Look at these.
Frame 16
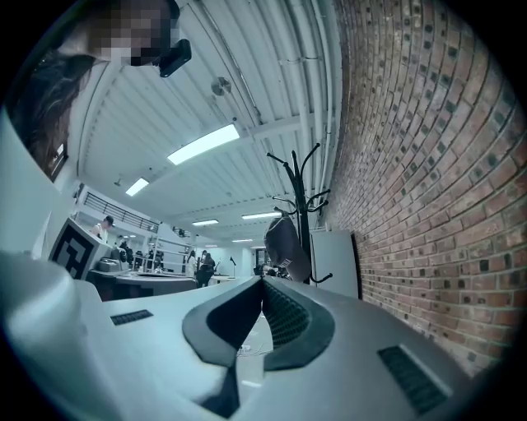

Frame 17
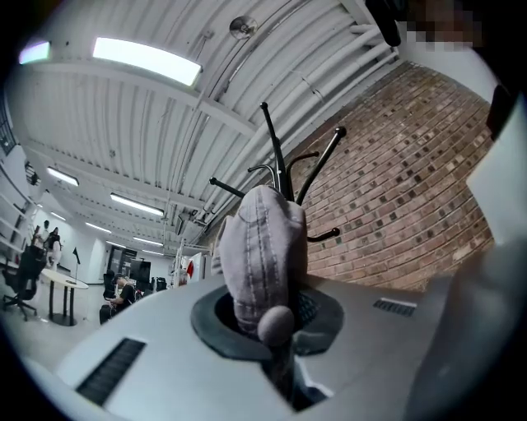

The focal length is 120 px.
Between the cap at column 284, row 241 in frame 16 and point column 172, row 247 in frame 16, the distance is 17.3 ft.
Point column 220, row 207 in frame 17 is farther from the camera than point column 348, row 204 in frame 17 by 4.9 ft.
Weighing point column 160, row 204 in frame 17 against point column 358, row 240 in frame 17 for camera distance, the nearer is point column 358, row 240 in frame 17.
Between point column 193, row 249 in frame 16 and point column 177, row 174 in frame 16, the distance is 9.8 ft.
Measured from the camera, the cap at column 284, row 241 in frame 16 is 1.5 ft away.
